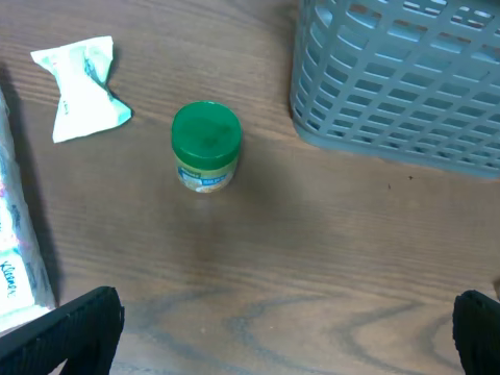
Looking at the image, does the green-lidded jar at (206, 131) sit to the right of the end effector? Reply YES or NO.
NO.
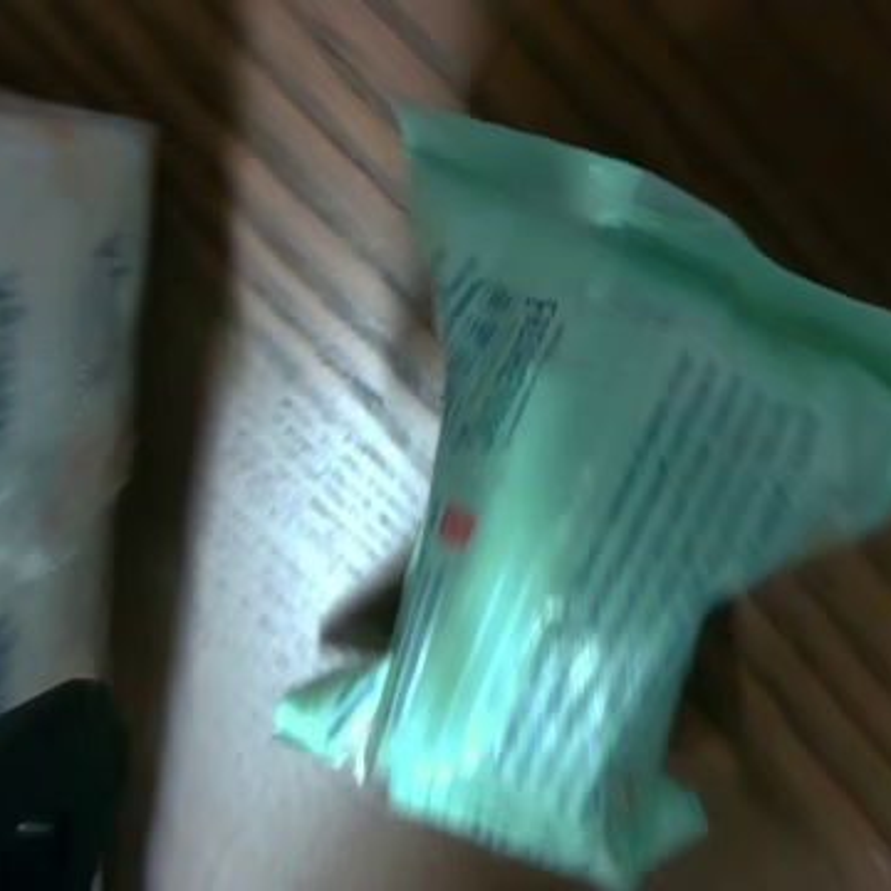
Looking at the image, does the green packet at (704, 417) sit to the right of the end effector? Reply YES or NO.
YES.
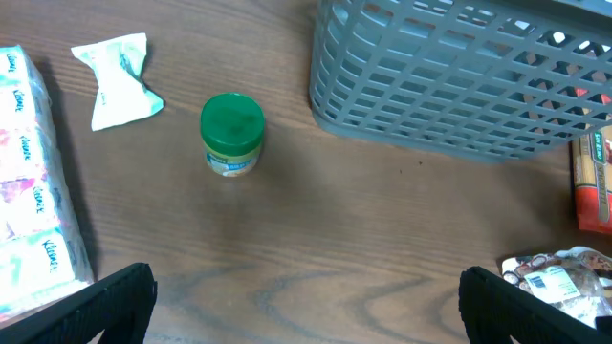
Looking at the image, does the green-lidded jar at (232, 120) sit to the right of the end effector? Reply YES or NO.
NO.
